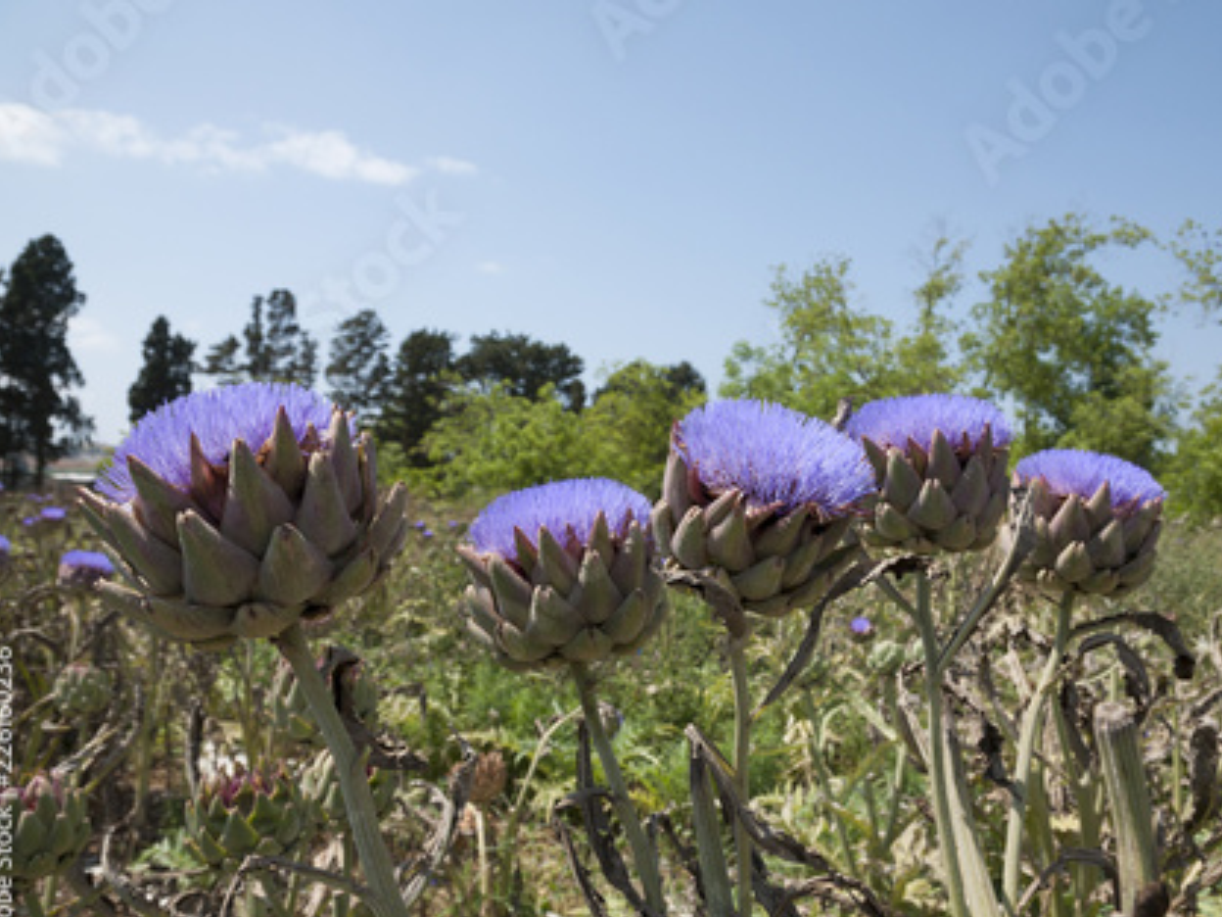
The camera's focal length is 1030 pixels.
Operator: Tell me if the surface at (524, 545) is nearer to the camera than 2000 millimeters.
(1) Yes (2) No
Robot: (1)
Operator: Quick one: depth of the thick green stem at (741, 774)?
(1) 676 millimeters (2) 312 millimeters (3) 1462 millimeters
Robot: (1)
Operator: Check: the surface at (277, 468) nearer than 400 millimeters to camera?
(1) No (2) Yes
Robot: (1)
Operator: What's the camera's distance to the artichoke stem at (1029, 750)?
(1) 5319 millimeters (2) 2889 millimeters (3) 1570 millimeters (4) 853 millimeters
Robot: (4)
Operator: I need to know which is nearer the camera, the surface at (312, 512) or the surface at (727, 477).
(1) the surface at (312, 512) (2) the surface at (727, 477)
Robot: (1)
Operator: Judging from the image, how far is the surface at (524, 545) from the artichoke stem at (1029, 750)?
(1) 462 millimeters (2) 243 millimeters
Robot: (1)
